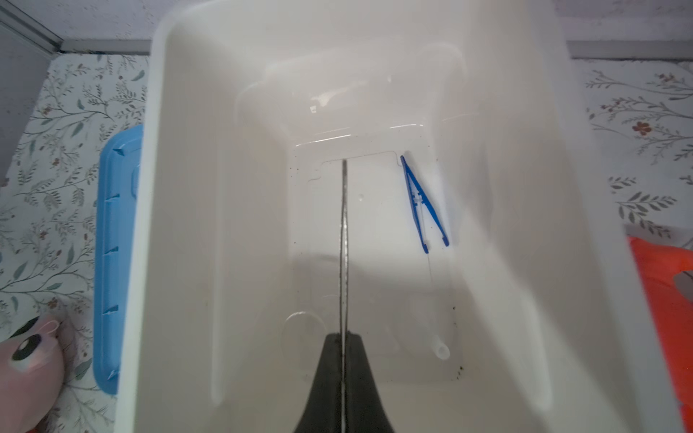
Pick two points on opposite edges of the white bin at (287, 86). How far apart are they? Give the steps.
Actual span ≈ 23.5 cm
Edge pixels: (136, 216), (615, 216)
Span in the image = 615 - 136 = 479 px
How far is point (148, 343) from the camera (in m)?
0.129
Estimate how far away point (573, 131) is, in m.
0.107
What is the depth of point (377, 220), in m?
0.284
